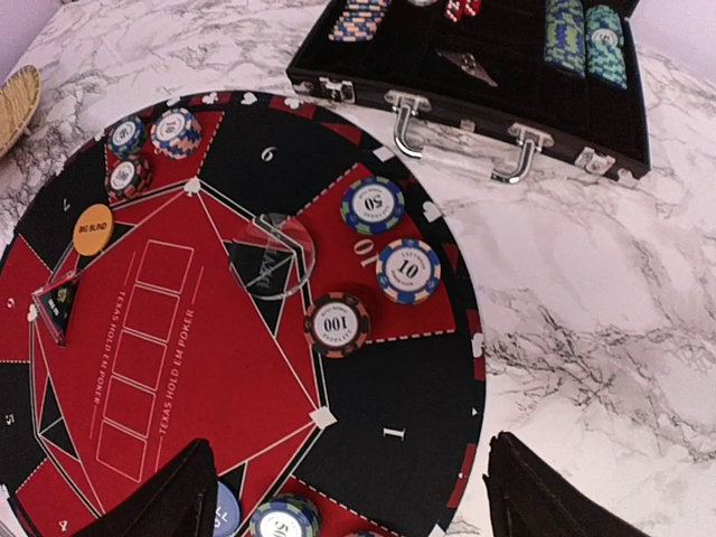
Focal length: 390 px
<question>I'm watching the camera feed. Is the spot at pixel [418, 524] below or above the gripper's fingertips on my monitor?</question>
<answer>The spot at pixel [418, 524] appears below the gripper's fingertips in the image.</answer>
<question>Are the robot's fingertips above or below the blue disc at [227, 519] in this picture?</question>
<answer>The robot's fingertips appear above the blue disc at [227, 519] in the picture.</answer>
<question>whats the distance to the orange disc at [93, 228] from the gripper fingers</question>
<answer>Approximately 12 inches.</answer>
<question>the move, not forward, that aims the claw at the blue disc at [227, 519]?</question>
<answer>About 3 inches left and 6 inches down.</answer>
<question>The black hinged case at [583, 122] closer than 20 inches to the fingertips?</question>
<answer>Yes.</answer>
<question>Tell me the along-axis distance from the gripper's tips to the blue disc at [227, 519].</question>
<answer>2 inches in the pointing direction.</answer>
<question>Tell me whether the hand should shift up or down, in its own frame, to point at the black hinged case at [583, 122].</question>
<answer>Go up.</answer>
